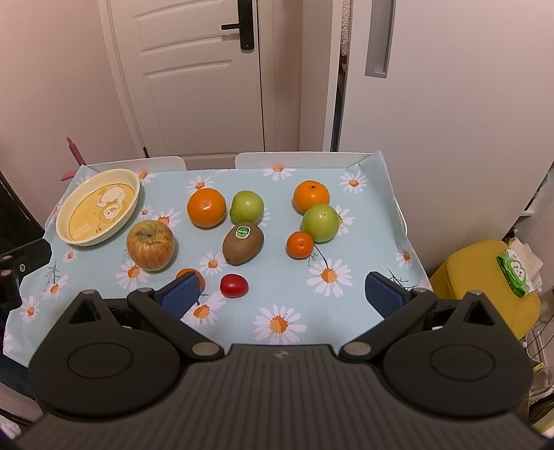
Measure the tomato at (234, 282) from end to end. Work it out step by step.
Actual size ≈ 3.0 cm
Opposite edges: (234, 273), (234, 297)
Size in pixels = 297 - 273 = 24 px
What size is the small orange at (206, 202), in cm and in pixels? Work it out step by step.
Actual size ≈ 6.1 cm
Opposite edges: (206, 188), (206, 227)
Size in pixels = 227 - 188 = 39 px
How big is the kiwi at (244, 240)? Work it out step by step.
Actual size ≈ 6.2 cm
Opposite edges: (225, 258), (259, 228)
Size in pixels = √((259 - 225)² + (258 - 228)²) = 45 px
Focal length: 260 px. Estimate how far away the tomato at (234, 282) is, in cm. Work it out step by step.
Depth = focal length · actual size / size in pixels = 260 · 3.0 / 24 = 32.5 cm
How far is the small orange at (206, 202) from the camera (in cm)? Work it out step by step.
Depth = focal length · actual size / size in pixels = 260 · 6.1 / 39 = 40.7 cm
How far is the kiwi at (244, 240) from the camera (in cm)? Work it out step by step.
Depth = focal length · actual size / size in pixels = 260 · 6.2 / 45 = 35.8 cm
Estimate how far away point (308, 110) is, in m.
0.840
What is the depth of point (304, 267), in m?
0.350
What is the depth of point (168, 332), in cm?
6.3
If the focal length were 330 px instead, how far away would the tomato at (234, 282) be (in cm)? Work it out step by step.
Depth = focal length · actual size / size in pixels = 330 · 3.0 / 24 = 41.2 cm
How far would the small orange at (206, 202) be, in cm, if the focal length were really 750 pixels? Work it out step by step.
Depth = focal length · actual size / size in pixels = 750 · 6.1 / 39 = 117.3 cm
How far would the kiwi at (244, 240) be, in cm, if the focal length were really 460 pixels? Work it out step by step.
Depth = focal length · actual size / size in pixels = 460 · 6.2 / 45 = 63.4 cm
